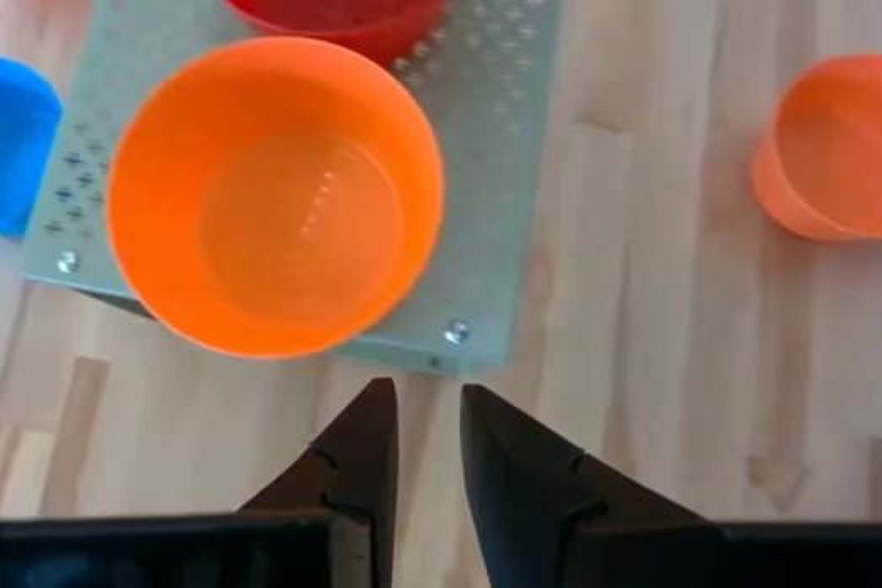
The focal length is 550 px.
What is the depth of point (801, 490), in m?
0.339
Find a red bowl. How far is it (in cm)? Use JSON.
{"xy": [375, 26], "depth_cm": 21.1}
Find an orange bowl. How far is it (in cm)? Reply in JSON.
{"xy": [273, 192], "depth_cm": 22.8}
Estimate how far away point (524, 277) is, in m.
0.366
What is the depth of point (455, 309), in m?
0.229
